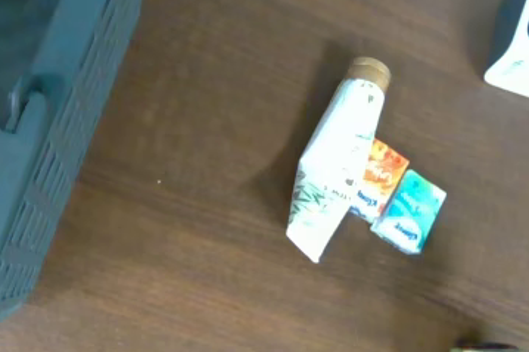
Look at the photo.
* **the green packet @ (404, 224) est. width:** 50 mm
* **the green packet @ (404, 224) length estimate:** 77 mm
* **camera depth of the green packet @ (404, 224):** 488 mm
